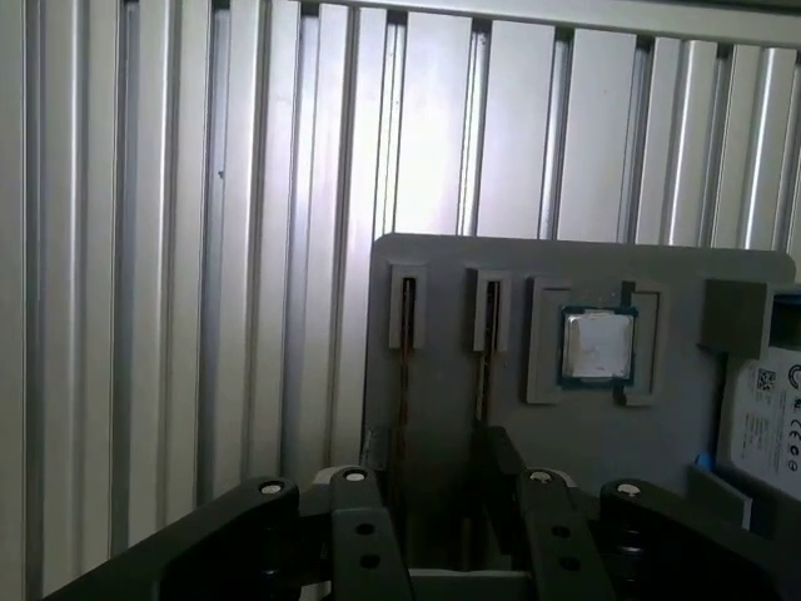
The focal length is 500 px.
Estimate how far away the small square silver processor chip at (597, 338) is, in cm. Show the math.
Actual size ≈ 3.3 cm
Opposite edges: (595, 381), (599, 310)
Apparent size = √((599 − 595)² + (381 − 310)²) = 71 px
Distance from the camera = focal length × actual size ÷ apparent size = 500 × 3.3 ÷ 71 = 23.2 cm
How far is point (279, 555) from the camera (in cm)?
10.3
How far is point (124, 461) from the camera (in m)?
0.236
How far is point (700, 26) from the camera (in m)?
0.232
